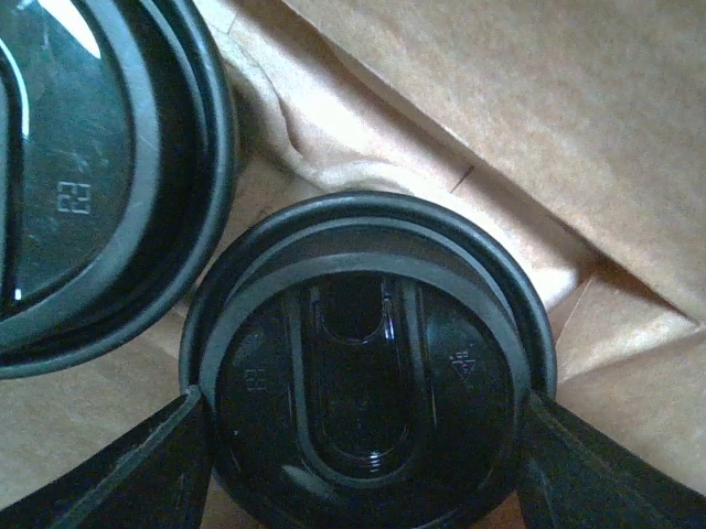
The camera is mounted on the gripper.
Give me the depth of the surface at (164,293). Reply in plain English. The surface at (164,293) is at a depth of 3.7 in.
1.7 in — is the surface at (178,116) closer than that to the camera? no
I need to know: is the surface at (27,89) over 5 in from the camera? no
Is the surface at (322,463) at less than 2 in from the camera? no
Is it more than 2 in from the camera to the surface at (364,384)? yes
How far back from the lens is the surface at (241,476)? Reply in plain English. From where the picture was taken, the surface at (241,476) is about 2.8 in away.
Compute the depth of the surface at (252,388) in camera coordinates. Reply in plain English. The camera sees the surface at (252,388) at a depth of 3.5 in.
